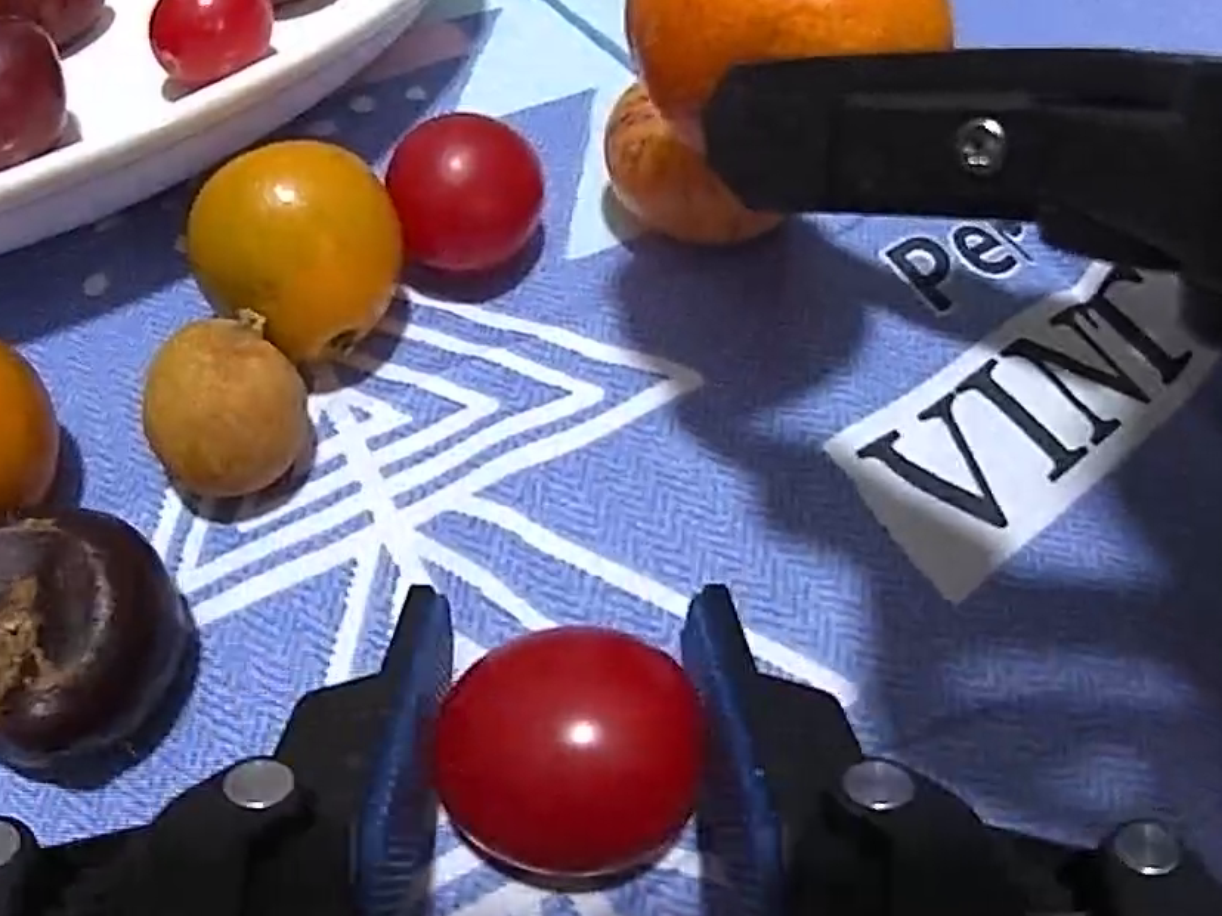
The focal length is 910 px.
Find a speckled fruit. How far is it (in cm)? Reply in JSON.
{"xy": [673, 179], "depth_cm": 16.3}
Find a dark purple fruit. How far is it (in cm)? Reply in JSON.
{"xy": [53, 640], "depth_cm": 10.5}
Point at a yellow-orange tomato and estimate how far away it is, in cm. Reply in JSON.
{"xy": [293, 247], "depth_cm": 14.0}
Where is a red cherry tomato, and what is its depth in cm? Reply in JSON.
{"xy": [569, 752], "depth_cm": 9.5}
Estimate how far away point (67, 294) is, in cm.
17.2
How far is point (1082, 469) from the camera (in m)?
0.143
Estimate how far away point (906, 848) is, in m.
0.068
